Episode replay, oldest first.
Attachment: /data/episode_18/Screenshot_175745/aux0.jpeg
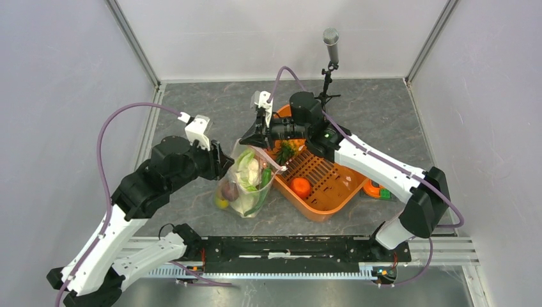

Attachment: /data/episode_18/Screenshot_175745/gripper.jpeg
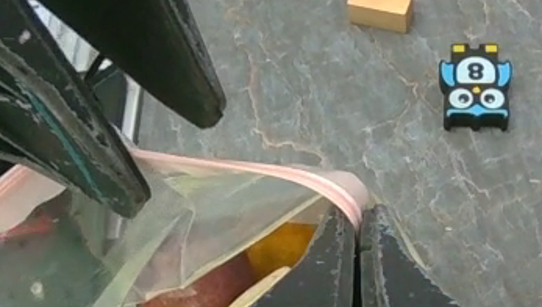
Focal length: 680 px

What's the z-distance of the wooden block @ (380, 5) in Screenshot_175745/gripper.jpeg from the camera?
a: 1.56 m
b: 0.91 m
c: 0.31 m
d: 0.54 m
d
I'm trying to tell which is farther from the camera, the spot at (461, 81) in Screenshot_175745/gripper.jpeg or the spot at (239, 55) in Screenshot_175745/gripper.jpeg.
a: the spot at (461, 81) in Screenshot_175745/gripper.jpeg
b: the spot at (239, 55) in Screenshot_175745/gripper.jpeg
b
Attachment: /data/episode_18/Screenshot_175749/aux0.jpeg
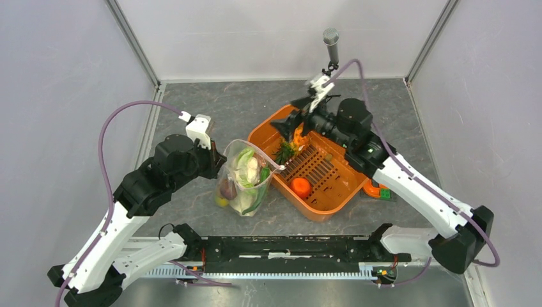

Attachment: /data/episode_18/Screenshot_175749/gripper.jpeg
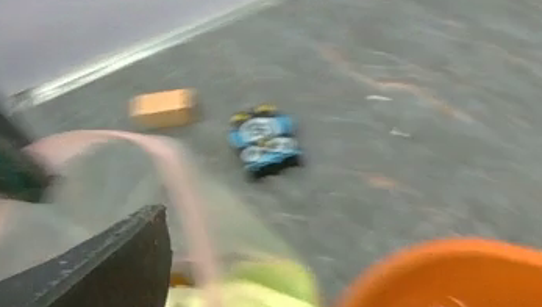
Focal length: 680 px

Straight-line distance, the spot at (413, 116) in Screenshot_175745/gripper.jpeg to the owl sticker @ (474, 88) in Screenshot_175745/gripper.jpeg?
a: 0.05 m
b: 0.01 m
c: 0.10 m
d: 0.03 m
a
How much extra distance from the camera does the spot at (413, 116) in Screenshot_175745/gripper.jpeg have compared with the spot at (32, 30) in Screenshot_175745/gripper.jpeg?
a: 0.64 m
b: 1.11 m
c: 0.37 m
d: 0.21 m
c
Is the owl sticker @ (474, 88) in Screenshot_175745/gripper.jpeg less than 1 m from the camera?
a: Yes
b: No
a
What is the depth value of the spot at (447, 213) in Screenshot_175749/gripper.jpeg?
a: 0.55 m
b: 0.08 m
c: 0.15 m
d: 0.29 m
a
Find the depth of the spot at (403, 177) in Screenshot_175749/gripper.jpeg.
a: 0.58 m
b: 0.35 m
a
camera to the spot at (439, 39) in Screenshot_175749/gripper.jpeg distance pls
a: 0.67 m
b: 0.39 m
a
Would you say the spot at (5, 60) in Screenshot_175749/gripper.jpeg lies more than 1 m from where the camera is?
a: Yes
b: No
b
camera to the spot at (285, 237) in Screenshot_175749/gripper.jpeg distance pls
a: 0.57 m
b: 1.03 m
a
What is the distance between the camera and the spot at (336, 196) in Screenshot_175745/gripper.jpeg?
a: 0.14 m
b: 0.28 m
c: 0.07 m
a
